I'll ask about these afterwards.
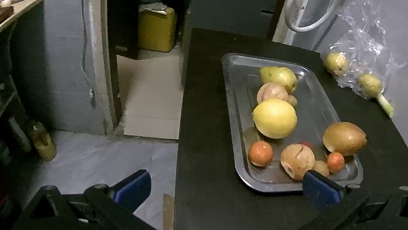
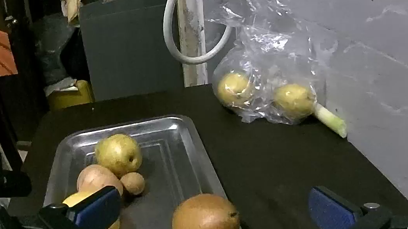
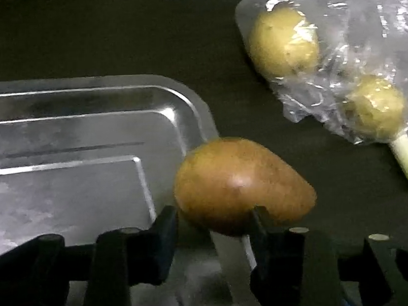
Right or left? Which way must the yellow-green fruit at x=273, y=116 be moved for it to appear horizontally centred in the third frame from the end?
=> left
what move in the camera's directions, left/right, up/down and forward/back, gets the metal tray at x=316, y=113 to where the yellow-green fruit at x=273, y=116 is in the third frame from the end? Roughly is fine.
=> left by 0.10 metres, down by 0.01 metres, back by 0.10 metres
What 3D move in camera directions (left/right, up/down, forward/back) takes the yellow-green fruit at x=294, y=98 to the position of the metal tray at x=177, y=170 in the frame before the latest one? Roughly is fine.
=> left by 0.16 metres, down by 0.09 metres, back by 0.06 metres
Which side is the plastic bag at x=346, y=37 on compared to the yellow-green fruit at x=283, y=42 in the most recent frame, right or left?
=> right
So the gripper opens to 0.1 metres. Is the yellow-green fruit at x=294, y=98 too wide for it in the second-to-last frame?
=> no
